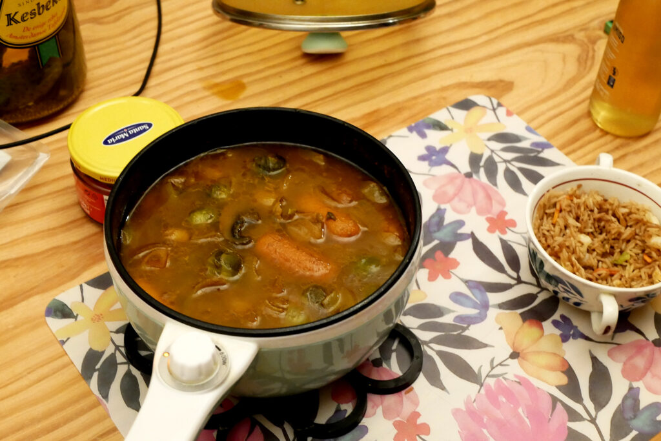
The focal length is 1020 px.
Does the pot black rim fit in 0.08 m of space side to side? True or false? false
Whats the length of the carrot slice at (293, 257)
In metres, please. 0.057 m
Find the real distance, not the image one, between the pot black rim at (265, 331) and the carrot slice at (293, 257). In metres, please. 0.105 m
